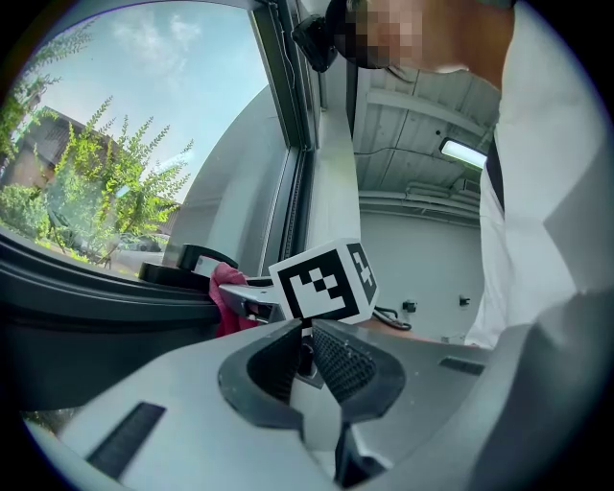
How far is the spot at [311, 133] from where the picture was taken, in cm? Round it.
62 centimetres
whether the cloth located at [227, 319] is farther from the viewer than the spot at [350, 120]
no
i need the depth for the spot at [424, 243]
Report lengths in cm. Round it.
204 centimetres
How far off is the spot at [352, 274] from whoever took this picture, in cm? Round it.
10 centimetres
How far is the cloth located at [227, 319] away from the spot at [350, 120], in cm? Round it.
175 centimetres
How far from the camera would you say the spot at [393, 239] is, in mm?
2152 millimetres
